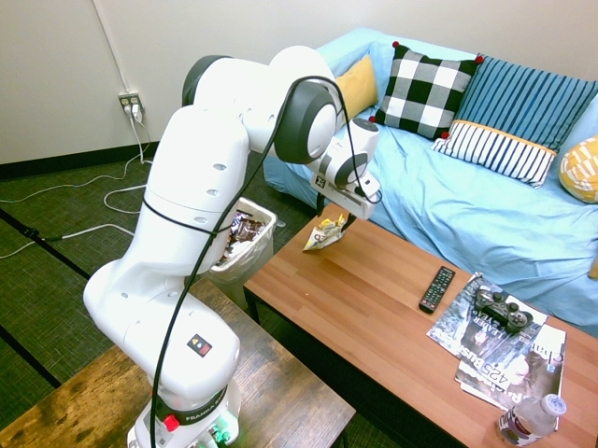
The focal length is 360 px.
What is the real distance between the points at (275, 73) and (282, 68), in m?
0.072
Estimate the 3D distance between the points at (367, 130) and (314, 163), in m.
0.144
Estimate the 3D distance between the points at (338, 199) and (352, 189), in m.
0.079
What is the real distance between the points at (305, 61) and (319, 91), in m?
0.106
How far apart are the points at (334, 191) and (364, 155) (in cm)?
18.7
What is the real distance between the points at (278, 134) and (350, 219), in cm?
62.4
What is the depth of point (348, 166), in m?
0.808
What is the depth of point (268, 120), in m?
0.434
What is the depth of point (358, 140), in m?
0.828
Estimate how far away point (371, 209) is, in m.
0.966
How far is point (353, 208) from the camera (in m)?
0.990
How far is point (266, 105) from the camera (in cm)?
43.2
